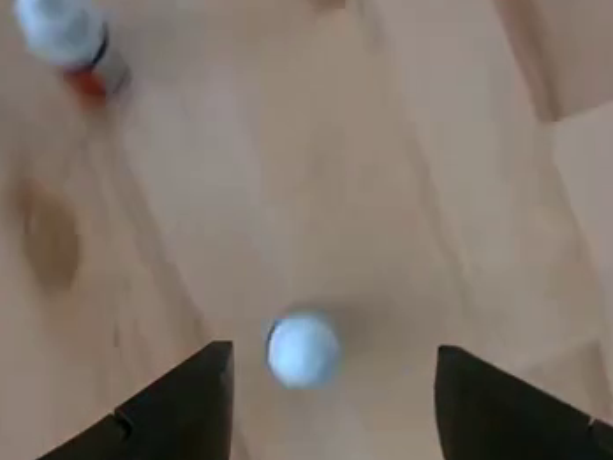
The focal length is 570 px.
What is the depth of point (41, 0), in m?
0.126
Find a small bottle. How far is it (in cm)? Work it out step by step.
Position in the image: (60, 16)
Endpoints: (37, 55), (100, 13)
Apparent size = √((100 - 37)² + (55 - 13)²) = 76 px
True size ≈ 1.9 cm
Distance = focal length × true size / apparent size = 570 × 1.9 / 76 = 14.2 cm
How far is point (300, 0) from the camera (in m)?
0.173
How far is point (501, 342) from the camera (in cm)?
17.7
